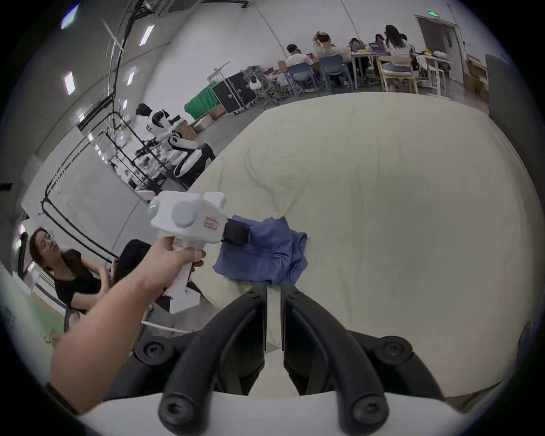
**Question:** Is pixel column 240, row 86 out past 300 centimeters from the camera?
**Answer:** Yes

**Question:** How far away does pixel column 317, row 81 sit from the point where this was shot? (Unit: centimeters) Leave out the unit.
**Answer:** 256.4

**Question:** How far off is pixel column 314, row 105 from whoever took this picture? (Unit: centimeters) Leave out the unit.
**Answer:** 93.8

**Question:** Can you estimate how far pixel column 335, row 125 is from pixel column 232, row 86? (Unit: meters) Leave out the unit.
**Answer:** 5.020

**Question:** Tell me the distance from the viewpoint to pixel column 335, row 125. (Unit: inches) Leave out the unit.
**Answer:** 25.6

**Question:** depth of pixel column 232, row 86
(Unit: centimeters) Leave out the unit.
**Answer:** 379.5

